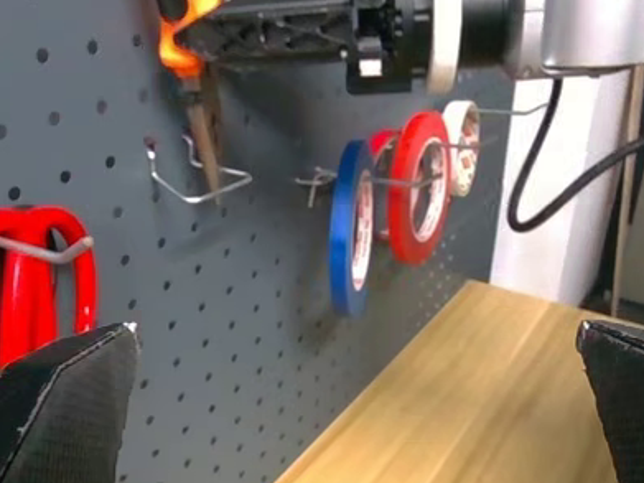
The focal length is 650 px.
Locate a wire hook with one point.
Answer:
(196,183)

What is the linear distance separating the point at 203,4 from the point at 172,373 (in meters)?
0.200

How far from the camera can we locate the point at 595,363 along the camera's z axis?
0.331 feet

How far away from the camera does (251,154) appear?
376 mm

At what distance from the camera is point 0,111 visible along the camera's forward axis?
0.248m

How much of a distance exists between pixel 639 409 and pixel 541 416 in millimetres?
498

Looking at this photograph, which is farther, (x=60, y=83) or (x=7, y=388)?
(x=60, y=83)

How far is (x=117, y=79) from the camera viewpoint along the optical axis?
0.955ft

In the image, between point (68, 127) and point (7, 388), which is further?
point (68, 127)

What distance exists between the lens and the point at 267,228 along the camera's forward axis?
0.410 metres

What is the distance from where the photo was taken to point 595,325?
103 mm

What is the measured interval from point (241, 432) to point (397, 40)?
28.9 centimetres

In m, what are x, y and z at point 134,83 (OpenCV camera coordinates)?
(-0.086, -0.072, 0.299)

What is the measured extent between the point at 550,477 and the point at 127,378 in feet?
1.524

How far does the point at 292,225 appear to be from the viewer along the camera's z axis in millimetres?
434

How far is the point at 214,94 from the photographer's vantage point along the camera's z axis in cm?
33.1

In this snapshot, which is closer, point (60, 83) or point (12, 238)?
point (12, 238)

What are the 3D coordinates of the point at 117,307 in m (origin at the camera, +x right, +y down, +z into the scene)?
(-0.102, 0.033, 0.317)
